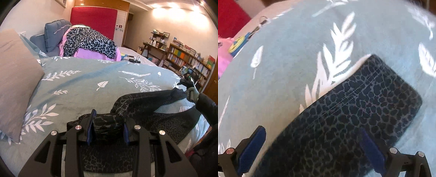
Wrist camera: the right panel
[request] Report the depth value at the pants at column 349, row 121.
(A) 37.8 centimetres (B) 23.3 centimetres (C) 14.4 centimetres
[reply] (C)
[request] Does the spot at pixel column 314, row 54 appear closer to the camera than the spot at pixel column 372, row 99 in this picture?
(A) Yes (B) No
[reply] (B)
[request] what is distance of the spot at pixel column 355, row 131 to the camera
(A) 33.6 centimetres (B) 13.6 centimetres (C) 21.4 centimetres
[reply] (B)
